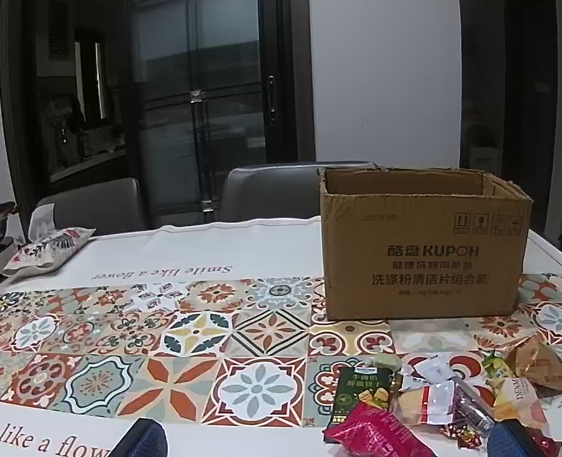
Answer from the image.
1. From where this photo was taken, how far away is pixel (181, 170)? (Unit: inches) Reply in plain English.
That's 69.4 in.
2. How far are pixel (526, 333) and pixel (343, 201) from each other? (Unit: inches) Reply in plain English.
It comes to 10.2 in.
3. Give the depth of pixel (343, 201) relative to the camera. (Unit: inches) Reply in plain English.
I'd estimate 15.1 in.
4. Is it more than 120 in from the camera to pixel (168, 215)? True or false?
false
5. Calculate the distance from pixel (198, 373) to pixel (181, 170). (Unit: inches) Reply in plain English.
Roughly 59.1 in.
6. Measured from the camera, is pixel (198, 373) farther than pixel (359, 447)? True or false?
true
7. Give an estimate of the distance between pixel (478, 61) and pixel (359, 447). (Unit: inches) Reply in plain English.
Somewhere around 165.1 in.
